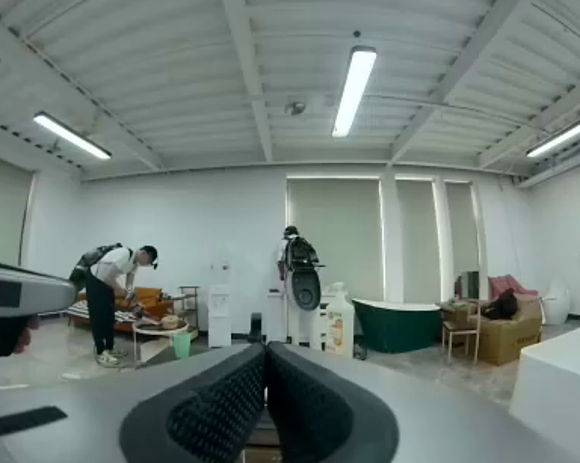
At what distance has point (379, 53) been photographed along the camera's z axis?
177.1 cm

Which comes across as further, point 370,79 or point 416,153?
point 416,153

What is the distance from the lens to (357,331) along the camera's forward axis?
3.208 meters

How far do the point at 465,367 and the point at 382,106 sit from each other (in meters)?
3.240

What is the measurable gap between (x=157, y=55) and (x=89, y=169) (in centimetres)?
344.9

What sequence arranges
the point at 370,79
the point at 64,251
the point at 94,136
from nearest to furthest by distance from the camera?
the point at 370,79, the point at 94,136, the point at 64,251

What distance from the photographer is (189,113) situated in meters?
2.532

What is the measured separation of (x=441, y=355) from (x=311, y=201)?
9.697 feet

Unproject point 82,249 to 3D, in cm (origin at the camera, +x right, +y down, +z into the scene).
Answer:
(-399.4, 35.6, 340.5)

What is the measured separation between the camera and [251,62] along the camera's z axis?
1.718 meters

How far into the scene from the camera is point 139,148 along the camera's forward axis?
2939 millimetres

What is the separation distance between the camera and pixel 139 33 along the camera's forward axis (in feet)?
4.296

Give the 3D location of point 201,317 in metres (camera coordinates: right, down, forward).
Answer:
(-1.394, 1.384, 3.352)

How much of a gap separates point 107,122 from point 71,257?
2818 mm

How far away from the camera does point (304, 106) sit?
2.045m

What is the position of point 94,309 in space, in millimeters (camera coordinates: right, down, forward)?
(-2111, 868, 1909)

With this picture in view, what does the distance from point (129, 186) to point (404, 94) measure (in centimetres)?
459.6

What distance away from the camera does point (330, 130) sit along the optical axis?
312.5cm

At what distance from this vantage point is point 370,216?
12.472 feet

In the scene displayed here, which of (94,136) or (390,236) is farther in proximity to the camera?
(390,236)

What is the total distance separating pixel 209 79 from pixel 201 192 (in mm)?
2012

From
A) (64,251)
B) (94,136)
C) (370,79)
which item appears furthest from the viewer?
(64,251)

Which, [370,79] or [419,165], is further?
[419,165]
